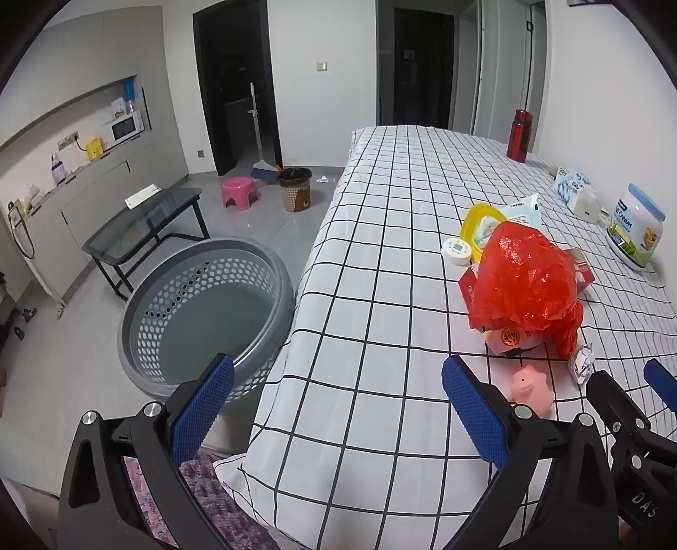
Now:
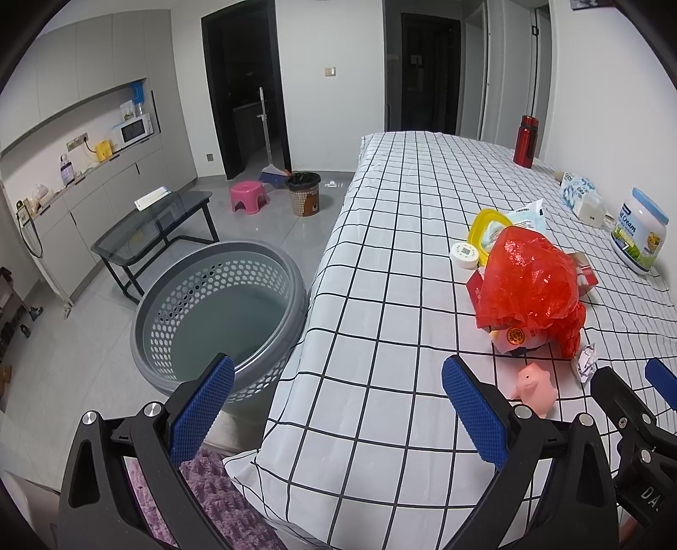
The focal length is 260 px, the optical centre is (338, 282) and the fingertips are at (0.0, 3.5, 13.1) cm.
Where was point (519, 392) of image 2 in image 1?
[515, 395]
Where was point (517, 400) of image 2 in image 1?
[513, 402]
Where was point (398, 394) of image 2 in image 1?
[387, 398]
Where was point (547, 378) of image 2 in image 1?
[543, 381]
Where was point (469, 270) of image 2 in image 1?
[462, 266]
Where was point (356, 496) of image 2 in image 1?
[344, 504]
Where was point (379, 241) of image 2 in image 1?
[368, 237]
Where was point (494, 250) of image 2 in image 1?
[488, 246]
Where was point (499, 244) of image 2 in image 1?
[493, 240]
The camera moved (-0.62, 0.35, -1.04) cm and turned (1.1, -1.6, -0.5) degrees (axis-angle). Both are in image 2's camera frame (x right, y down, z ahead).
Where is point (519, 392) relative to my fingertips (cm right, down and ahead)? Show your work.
Match in image 1: (515, 395)
Lens distortion: large, but it has little effect on this depth
Without the rotation = (515, 395) rotated by (-1.1, 1.6, 0.5) degrees = (526, 405)
Parallax in y = 405 - 392 = 13 px
Pixels from centre = 405 - 282 = 123 px
Depth = (focal length * move down - pixels from centre * move ahead) / parallax = (260 * 0.35 - 123 * (-1.04)) / 13 = (91 - (-127.92)) / 13 = 218.92 / 13 = 16.8 cm
Right of the camera ~ 15.5 cm
Down from the camera ~ 9.4 cm
Offset = (right, down, depth) - fingertips = (15.5, 9.4, 16.8) - (0.0, 3.5, 13.1) = (15.5, 5.9, 3.7) cm
Would the fingertips close on that exact spot? no
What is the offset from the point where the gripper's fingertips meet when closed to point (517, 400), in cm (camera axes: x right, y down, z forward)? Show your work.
Match in image 1: (513, 402)
Lens distortion: too large to triangulate
Estimated depth ~ 17.2 cm
Right of the camera ~ 15.7 cm
Down from the camera ~ 10.3 cm
Offset = (right, down, depth) - fingertips = (15.7, 10.3, 17.2) - (0.0, 3.5, 13.1) = (15.7, 6.8, 4.1) cm
Would the fingertips close on that exact spot? no
